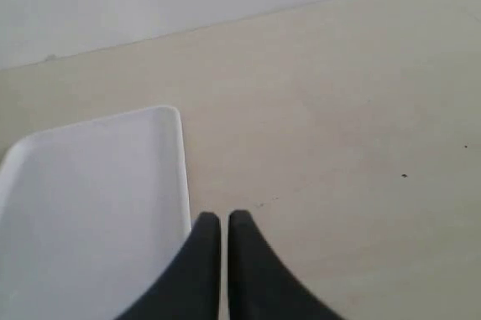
**Question:** Left of the end effector or right of it, where's the white tray at (82, 214)?
**Answer:** left

**Question:** Along the gripper's forward direction, how far do the fingertips have left to the white tray at (82, 214) (centimeters)? Digits only.
**Answer:** 23.0

